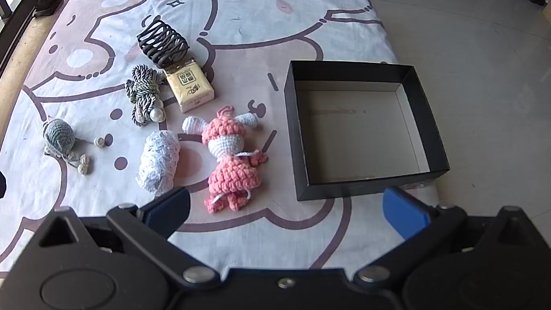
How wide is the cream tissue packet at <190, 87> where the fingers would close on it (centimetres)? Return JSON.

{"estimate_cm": 5.3}

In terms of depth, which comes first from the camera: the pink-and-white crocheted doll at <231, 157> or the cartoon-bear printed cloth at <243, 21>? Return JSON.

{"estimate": "pink-and-white crocheted doll"}

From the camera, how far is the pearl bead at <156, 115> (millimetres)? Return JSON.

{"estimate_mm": 384}

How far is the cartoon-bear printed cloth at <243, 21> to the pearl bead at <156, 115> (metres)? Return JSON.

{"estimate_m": 0.253}

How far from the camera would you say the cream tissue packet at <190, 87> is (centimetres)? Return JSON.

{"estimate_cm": 41.4}

